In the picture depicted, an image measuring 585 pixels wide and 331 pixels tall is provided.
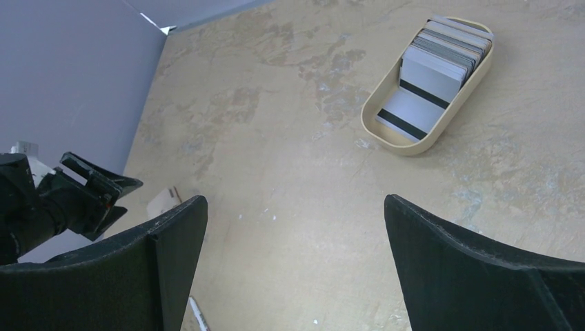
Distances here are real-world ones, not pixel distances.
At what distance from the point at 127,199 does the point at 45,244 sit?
0.19m

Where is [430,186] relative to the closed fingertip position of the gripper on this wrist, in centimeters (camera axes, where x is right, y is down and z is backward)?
(17.1, 0.5, -23.5)

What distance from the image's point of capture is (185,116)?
687 millimetres

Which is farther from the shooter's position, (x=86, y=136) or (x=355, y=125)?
(x=86, y=136)

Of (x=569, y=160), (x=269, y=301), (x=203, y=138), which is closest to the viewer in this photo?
(x=569, y=160)

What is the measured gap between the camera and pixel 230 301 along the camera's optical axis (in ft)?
1.58

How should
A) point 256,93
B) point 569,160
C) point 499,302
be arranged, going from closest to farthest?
1. point 499,302
2. point 569,160
3. point 256,93

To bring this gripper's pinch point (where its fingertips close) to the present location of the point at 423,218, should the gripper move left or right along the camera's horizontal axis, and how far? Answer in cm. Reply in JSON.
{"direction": "right", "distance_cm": 4.7}

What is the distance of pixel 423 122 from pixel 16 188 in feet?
1.63

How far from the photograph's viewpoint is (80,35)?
705 mm

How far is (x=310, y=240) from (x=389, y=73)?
0.862 feet

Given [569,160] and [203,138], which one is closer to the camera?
[569,160]

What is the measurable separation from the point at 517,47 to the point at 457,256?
42.4 cm

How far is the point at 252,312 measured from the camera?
45.6 centimetres

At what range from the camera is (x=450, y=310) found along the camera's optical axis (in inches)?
3.41

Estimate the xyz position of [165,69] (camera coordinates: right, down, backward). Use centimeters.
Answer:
(-35.4, -27.0, -79.3)

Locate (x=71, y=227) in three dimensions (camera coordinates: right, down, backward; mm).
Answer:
(-315, 79, -412)

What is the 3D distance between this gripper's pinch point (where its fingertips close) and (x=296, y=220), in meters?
0.32

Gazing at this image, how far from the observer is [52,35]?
66.1 cm

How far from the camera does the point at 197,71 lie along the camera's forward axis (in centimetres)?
71.4

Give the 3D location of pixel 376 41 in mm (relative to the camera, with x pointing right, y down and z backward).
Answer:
(128, -213, -490)

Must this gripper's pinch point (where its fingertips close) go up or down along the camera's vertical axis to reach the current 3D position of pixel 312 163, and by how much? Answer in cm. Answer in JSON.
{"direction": "up", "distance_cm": 2.7}

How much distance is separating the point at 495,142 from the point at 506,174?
0.139 feet

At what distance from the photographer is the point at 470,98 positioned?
1.283ft

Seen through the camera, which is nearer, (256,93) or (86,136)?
(256,93)

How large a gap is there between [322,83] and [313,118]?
0.07 meters

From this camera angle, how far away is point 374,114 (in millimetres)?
442
